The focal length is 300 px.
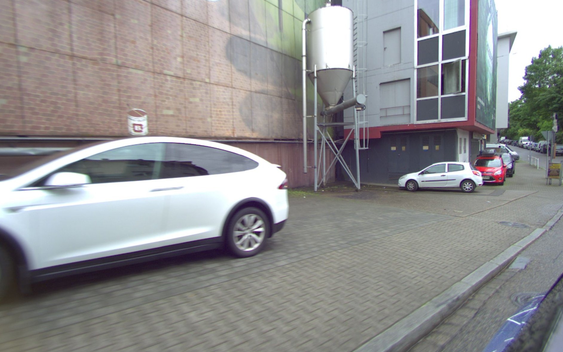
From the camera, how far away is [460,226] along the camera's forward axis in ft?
22.3

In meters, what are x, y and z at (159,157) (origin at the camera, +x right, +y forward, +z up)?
(-1.53, 3.71, 0.22)

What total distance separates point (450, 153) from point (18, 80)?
63.0 ft

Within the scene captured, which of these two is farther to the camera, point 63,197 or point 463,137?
point 463,137

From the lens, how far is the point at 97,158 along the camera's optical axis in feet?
10.6

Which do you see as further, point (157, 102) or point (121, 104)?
point (157, 102)

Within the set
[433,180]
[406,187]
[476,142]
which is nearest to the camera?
[433,180]

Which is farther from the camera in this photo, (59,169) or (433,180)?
(433,180)

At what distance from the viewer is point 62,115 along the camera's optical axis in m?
8.58

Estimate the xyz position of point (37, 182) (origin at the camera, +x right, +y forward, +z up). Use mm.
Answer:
(-2338, 2820, -55)

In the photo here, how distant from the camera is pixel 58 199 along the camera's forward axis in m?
2.90

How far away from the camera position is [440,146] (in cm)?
1746

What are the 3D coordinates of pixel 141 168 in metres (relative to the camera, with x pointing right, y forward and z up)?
(-1.61, 3.40, 0.08)

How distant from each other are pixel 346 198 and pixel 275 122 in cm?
599

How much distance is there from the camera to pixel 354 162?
20936 mm

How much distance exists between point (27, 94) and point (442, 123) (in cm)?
1786

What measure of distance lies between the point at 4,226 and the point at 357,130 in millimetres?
15241

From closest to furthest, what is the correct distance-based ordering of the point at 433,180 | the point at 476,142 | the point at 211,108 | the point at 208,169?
the point at 208,169
the point at 211,108
the point at 433,180
the point at 476,142

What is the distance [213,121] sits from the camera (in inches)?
506

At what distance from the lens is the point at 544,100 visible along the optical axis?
2106 inches

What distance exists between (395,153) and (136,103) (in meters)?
15.2

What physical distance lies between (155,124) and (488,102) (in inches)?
804

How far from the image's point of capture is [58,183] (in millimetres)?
2829
